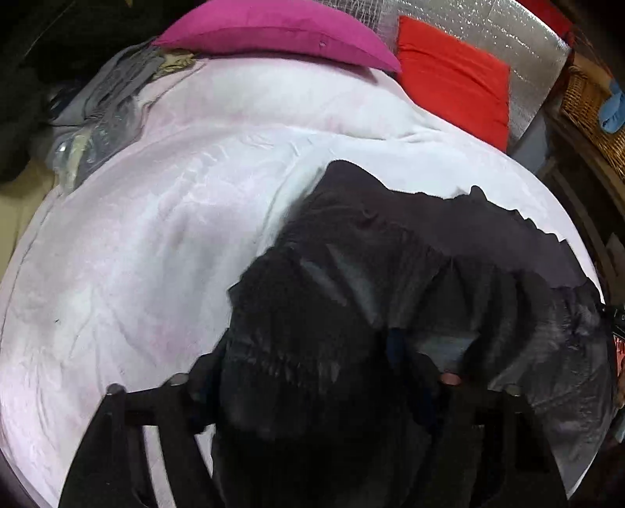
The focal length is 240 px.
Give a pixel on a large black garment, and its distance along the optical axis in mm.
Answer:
(390, 281), 128 mm

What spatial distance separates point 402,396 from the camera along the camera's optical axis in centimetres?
8.9

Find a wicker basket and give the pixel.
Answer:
(590,105)

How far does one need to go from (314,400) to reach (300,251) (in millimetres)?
75

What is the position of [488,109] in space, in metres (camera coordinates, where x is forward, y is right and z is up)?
(0.433, 0.511, 0.457)

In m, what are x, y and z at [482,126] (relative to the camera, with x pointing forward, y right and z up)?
(0.452, 0.476, 0.395)

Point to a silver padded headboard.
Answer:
[508,27]

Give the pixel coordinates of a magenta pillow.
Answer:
(281, 32)

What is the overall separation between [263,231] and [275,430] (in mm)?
147

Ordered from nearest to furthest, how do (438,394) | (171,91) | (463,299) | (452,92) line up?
(438,394)
(463,299)
(171,91)
(452,92)

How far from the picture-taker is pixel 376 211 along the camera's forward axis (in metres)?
0.17

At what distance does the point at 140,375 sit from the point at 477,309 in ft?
0.73

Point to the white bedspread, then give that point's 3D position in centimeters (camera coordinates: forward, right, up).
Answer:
[164,242], at (17.3, -12.2, 2.1)

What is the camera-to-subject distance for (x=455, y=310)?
0.404ft

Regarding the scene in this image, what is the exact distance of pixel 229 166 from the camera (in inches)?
9.19

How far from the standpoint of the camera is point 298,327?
104 mm

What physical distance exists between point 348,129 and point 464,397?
36.4 cm

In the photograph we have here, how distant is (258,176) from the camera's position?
0.23 m

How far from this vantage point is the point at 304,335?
0.334ft

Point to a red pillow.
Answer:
(453,74)

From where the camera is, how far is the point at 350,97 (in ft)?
0.99

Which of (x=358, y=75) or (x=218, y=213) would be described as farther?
(x=358, y=75)

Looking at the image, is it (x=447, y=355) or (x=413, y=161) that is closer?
(x=447, y=355)
